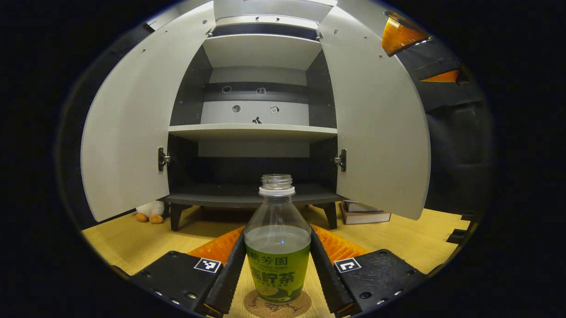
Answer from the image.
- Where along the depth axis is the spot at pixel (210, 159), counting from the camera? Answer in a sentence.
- Judging by eye, the spot at pixel (210, 159) is 56.4 centimeters from the camera.
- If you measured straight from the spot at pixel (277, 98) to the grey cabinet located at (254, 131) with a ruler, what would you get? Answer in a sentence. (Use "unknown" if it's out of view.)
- The vector from the spot at pixel (277, 98) to the grey cabinet located at (254, 131) has a length of 36.0 centimeters.
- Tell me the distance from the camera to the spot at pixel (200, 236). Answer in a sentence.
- The camera depth at the spot at pixel (200, 236) is 32.8 centimeters.
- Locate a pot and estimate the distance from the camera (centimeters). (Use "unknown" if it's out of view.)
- unknown
